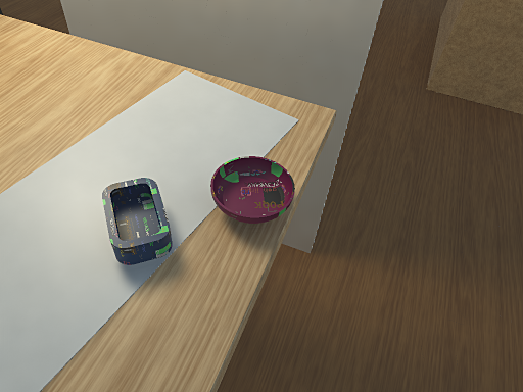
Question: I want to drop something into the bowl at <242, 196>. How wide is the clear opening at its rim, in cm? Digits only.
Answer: 9

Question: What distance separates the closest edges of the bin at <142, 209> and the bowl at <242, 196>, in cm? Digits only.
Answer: 6

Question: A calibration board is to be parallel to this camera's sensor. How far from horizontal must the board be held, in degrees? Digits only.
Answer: 42

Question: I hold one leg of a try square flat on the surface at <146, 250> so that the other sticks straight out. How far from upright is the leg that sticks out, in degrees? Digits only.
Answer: 90

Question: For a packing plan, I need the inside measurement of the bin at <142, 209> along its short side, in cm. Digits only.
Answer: 4

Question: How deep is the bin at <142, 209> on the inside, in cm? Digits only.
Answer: 2

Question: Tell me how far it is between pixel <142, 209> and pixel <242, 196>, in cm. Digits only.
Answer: 12

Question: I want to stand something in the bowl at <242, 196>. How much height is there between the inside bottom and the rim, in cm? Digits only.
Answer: 2

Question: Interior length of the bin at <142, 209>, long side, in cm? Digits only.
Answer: 8

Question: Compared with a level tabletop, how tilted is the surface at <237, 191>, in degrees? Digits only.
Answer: 0

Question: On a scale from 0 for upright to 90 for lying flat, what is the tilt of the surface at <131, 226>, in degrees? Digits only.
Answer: 90

